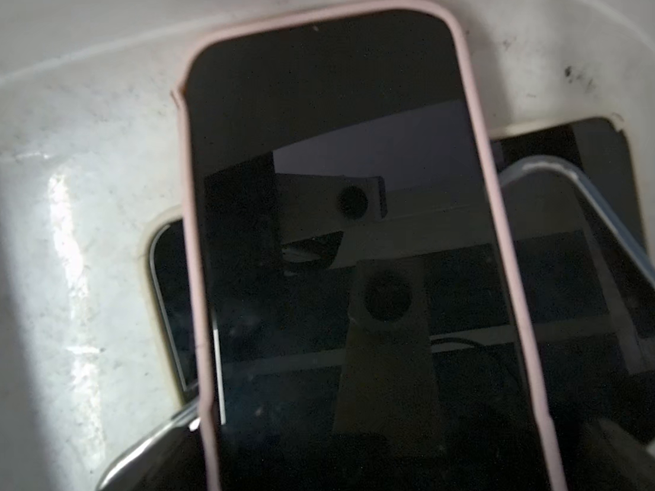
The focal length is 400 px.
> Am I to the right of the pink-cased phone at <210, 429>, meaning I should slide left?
Yes
